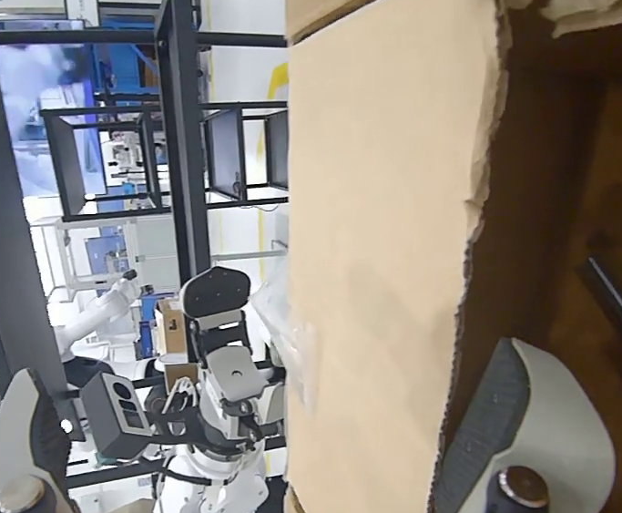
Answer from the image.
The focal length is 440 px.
Input: Give me the depth of the point at x=5, y=43. No need to be exact. Reply in plain English.
Output: I'd say 801 mm.
Input: Which is farther away in this picture, the point at x=25, y=249 or the point at x=251, y=396? Reply in plain English.
Output: It would be the point at x=25, y=249.
Input: Depth estimate for the point at x=59, y=366, please. No need to be exact. Reply in plain English.
Output: That's 824 mm.
Input: What's the 3D distance the point at x=25, y=249 to the point at x=59, y=366? No need to be exact. Reply in plain English.
Output: Best guess: 244 mm.
